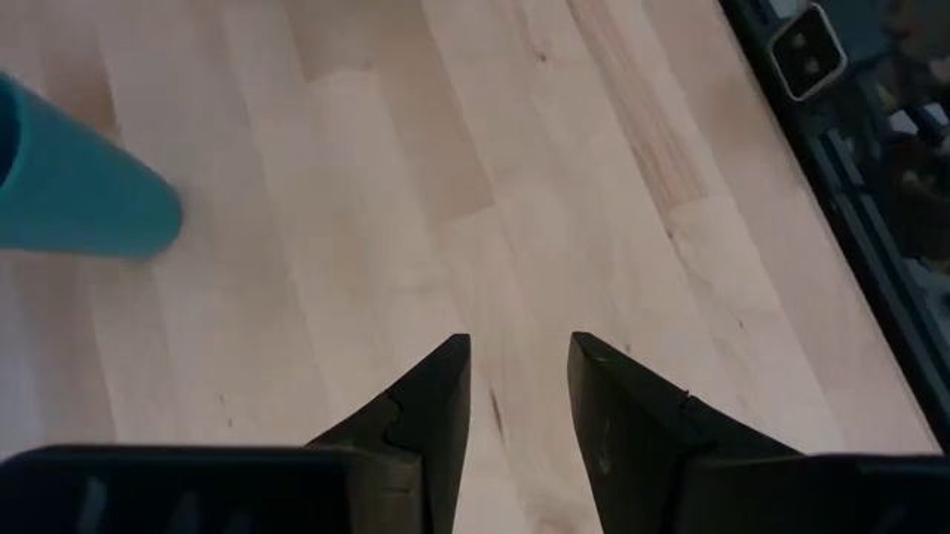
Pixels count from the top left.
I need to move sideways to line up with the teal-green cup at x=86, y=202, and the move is 21.0 cm left.
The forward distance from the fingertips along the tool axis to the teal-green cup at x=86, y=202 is 14.2 cm.
